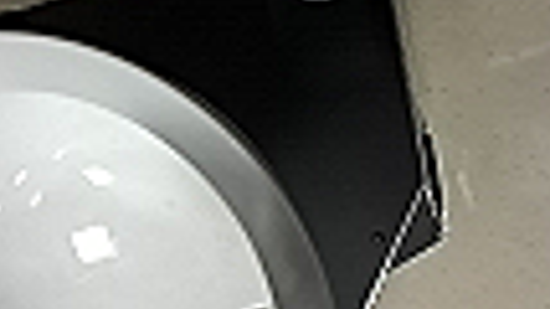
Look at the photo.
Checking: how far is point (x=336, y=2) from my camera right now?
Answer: I'd say 40 cm.
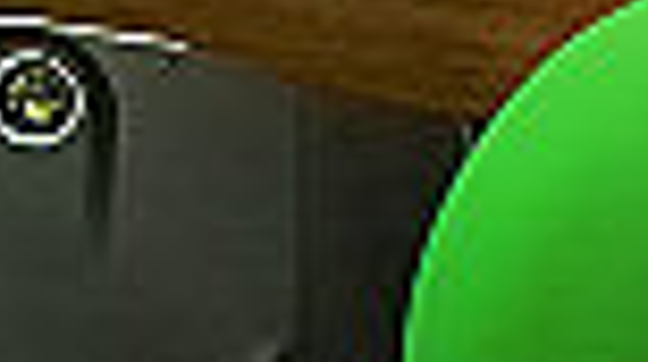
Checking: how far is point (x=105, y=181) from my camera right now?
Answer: I'd say 46 cm.
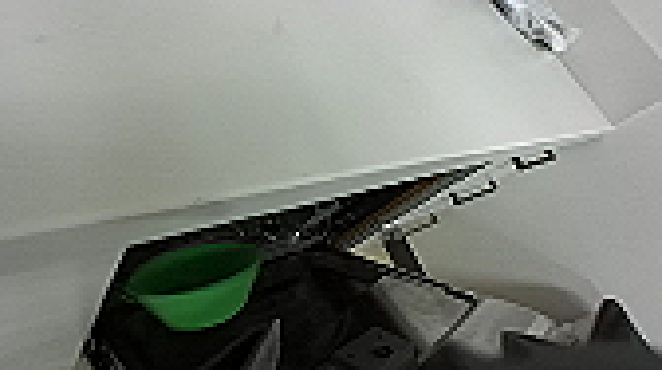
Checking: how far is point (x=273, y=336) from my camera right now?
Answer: I'd say 12 cm.
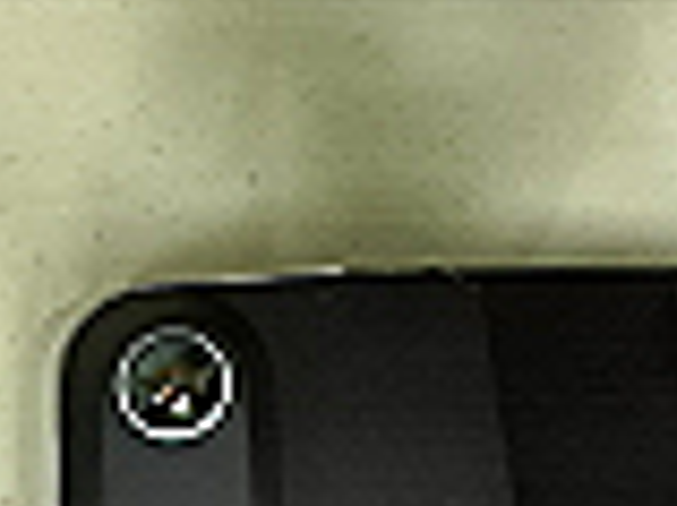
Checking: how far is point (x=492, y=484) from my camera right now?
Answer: I'd say 40 cm.
